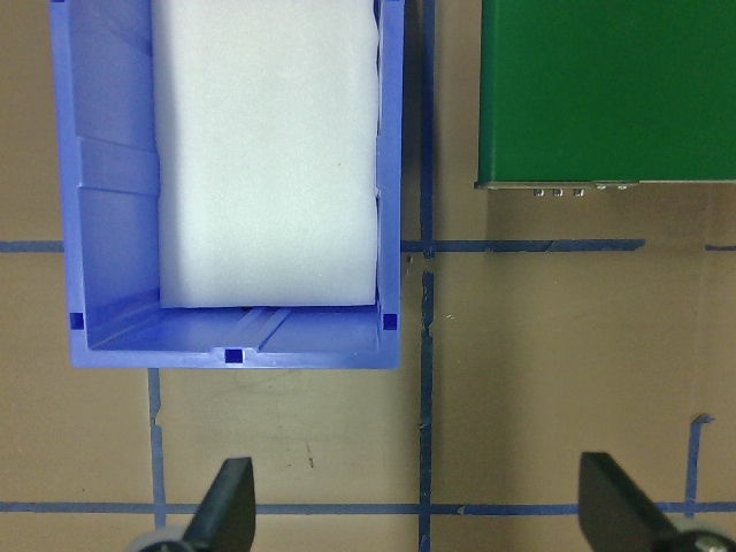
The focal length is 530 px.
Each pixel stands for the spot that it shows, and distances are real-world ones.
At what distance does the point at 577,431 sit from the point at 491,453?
0.255 feet

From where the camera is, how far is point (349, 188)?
1.362 ft

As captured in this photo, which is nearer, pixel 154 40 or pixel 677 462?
pixel 154 40

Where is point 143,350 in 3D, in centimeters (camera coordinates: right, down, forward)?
(-14.1, 4.5, 32.8)

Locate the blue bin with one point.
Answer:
(105, 229)

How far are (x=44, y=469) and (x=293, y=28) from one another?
0.44 meters

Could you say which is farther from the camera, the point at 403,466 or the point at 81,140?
the point at 403,466

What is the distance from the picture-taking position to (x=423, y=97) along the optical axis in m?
0.43

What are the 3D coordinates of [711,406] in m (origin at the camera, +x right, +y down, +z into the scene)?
(0.295, 0.113, 0.462)

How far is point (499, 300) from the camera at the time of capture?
0.45 meters

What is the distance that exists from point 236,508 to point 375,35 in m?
0.36

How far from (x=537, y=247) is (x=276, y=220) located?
217mm

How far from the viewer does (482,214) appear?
0.45 metres

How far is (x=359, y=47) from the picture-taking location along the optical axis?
401mm

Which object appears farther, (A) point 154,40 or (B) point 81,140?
(A) point 154,40

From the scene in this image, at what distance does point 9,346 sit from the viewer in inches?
18.41

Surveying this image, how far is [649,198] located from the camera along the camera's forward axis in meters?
0.44

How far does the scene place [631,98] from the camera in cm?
36.4
